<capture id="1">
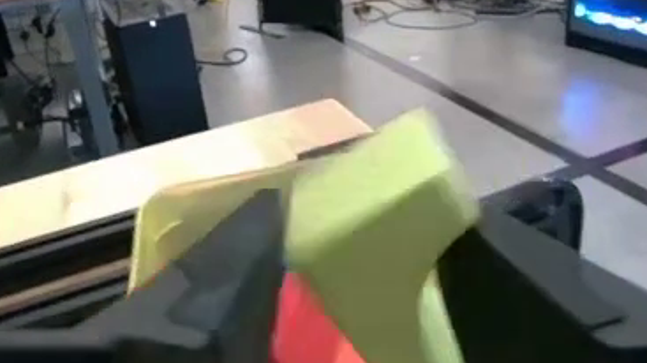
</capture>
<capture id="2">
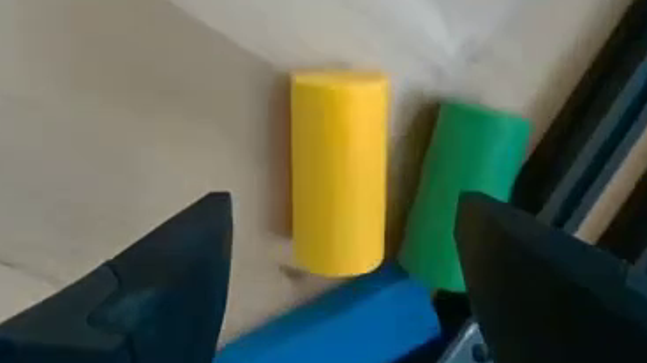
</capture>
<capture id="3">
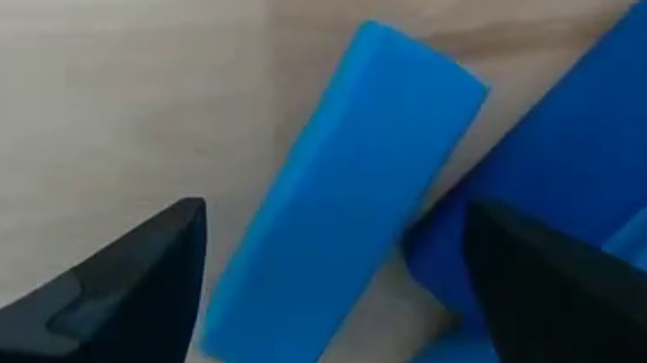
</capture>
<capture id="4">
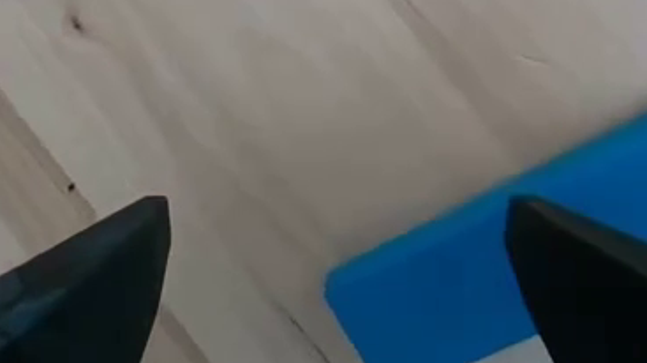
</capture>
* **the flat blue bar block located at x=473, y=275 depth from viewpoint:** 4.9 in.
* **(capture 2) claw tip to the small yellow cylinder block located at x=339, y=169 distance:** 2.5 in.
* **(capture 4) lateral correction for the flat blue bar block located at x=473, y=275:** Right 1.1 in.
